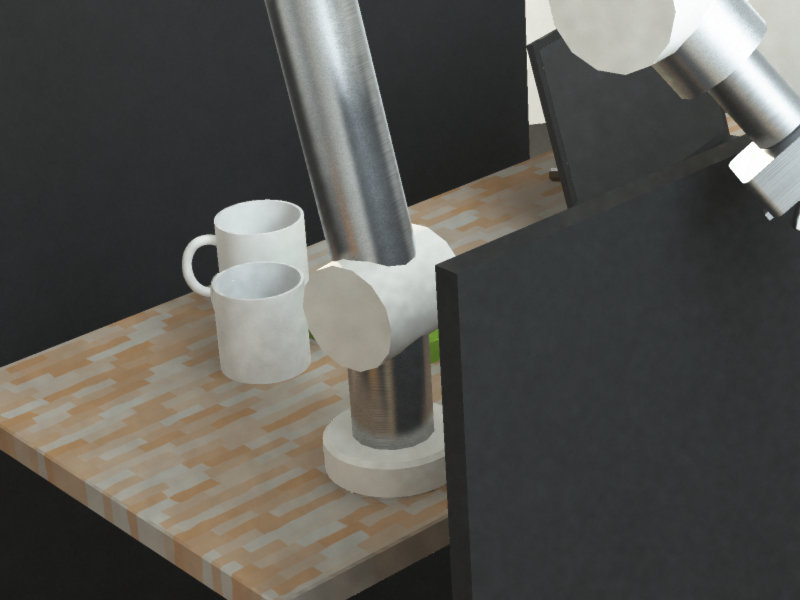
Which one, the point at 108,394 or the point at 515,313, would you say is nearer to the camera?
the point at 515,313

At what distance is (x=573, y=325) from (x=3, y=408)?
29.03 inches

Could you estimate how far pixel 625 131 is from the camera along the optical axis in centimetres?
213.0

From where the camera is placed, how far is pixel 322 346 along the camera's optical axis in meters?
1.609

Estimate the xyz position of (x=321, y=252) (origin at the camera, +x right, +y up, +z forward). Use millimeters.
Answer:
(-85, 51, 2100)

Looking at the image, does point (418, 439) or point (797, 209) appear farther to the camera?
point (418, 439)

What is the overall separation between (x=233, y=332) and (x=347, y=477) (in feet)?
0.799

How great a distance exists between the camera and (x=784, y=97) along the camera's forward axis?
1242 millimetres

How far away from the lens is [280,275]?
1.871 m

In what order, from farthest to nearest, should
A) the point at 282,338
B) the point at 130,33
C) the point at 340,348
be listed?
the point at 130,33
the point at 282,338
the point at 340,348

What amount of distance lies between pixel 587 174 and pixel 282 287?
15.16 inches

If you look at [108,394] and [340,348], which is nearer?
[340,348]

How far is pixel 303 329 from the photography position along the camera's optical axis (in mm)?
1837

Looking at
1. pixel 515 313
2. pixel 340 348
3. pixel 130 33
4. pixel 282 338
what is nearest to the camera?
pixel 515 313

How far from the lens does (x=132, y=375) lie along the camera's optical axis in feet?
6.112

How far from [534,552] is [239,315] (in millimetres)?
572

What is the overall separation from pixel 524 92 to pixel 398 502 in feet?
3.853

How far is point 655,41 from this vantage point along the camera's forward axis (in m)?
1.189

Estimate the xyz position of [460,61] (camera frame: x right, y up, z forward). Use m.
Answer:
(0.081, 0.318, 2.595)

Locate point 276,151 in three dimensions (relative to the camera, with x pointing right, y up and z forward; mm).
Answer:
(-154, 185, 2428)

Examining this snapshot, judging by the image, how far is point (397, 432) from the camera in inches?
64.16

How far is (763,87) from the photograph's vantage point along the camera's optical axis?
1237 mm

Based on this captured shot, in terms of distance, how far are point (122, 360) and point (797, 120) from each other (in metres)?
0.851
